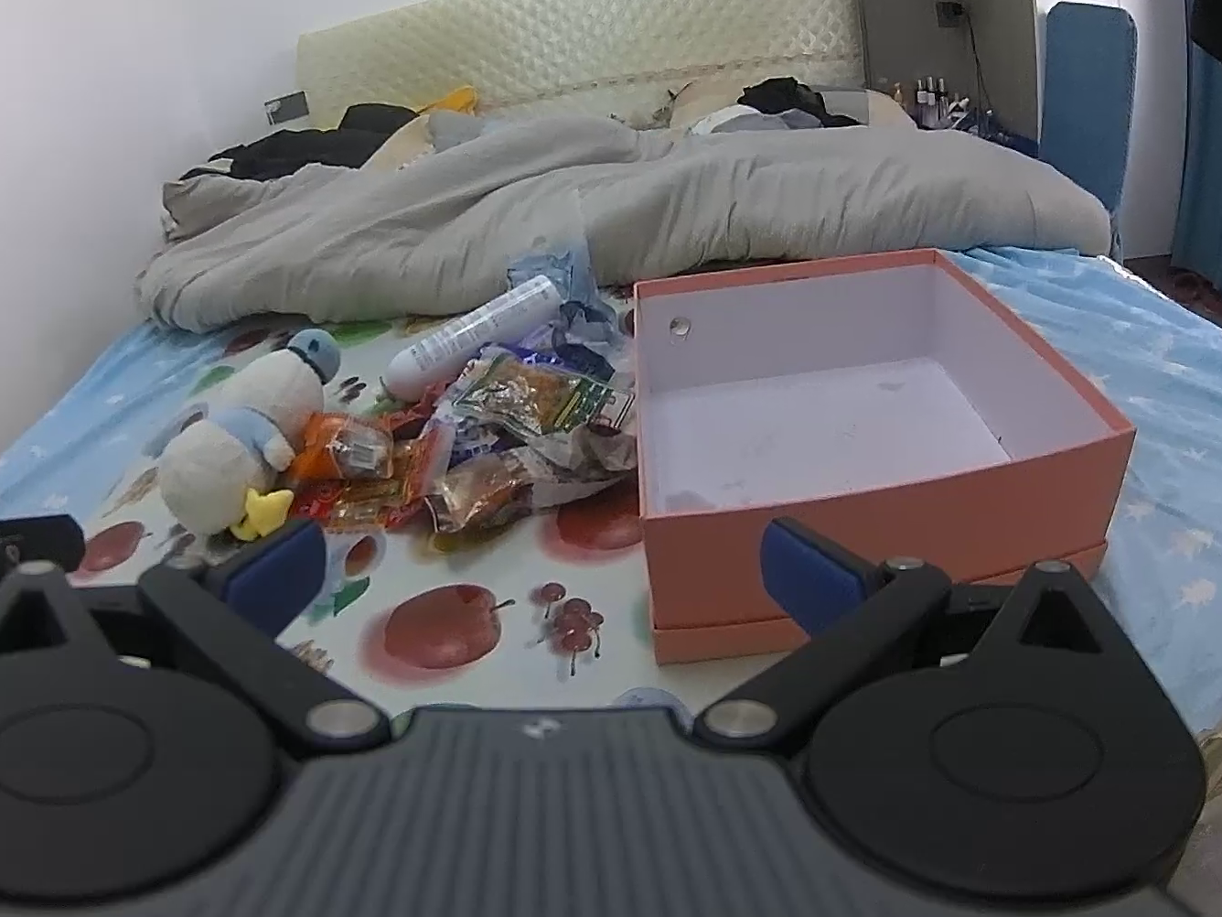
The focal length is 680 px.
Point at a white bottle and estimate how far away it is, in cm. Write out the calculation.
Pixel: (535, 300)
Edge pixels: (386, 388), (555, 287)
Span in the image = √((555 − 386)² + (388 − 287)²) = 197 px
Physical span ≈ 22.0 cm
Distance = focal length × physical span ÷ span in the image = 680 × 22.0 ÷ 197 = 75.9 cm
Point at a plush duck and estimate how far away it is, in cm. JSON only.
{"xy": [220, 470], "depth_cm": 54.2}
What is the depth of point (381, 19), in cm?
199.3
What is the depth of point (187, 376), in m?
0.955
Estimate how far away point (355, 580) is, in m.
0.510
